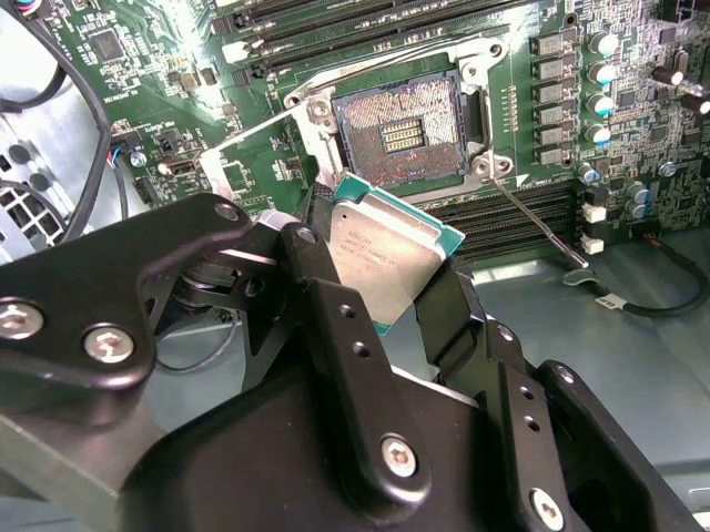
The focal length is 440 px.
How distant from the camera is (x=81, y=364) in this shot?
0.196ft

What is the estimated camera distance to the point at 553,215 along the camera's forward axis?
23.8 cm

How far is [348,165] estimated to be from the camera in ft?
0.73

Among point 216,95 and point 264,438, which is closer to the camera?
point 264,438

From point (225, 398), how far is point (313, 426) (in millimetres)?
175

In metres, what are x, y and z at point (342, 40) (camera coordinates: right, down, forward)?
(-0.005, -0.097, 0.191)

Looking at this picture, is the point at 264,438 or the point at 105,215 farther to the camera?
the point at 105,215

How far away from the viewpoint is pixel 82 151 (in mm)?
238

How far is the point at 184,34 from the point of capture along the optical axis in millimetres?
192

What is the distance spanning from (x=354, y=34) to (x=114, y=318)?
166 mm

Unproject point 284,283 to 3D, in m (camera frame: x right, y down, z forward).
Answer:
(-0.017, 0.005, 0.111)

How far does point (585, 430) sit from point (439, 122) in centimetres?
15.3

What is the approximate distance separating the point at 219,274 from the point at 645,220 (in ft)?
0.77

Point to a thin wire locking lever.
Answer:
(530, 213)

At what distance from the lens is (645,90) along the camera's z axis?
7.95 inches

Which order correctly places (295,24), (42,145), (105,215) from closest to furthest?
(295,24) < (42,145) < (105,215)

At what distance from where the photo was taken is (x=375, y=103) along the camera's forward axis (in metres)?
0.20

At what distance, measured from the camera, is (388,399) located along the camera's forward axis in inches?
2.94
